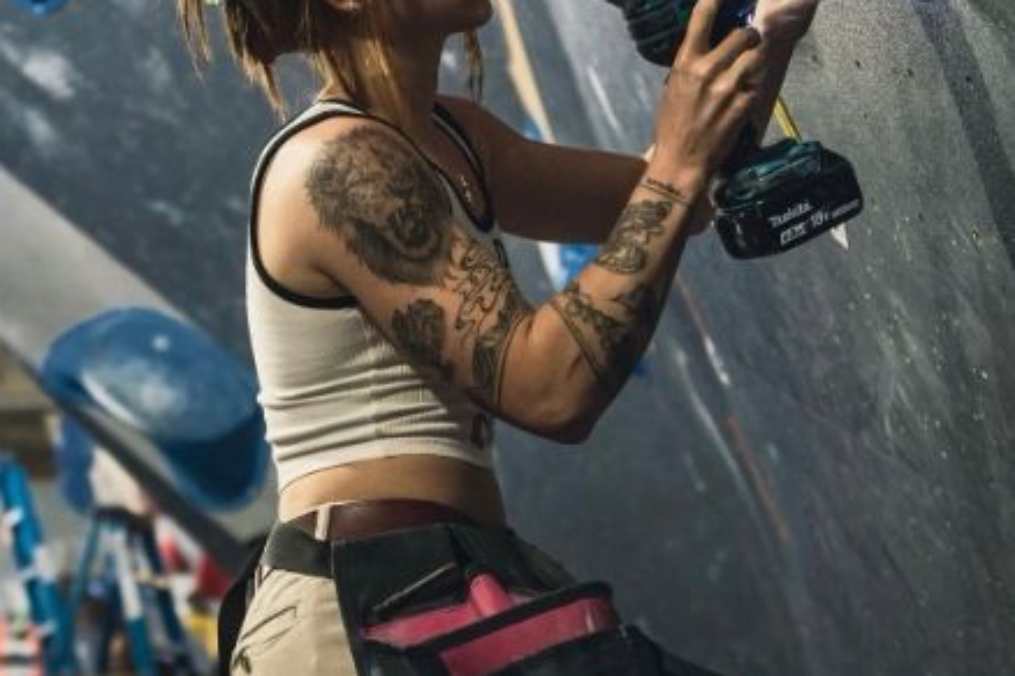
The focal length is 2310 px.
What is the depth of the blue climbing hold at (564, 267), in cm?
407.8
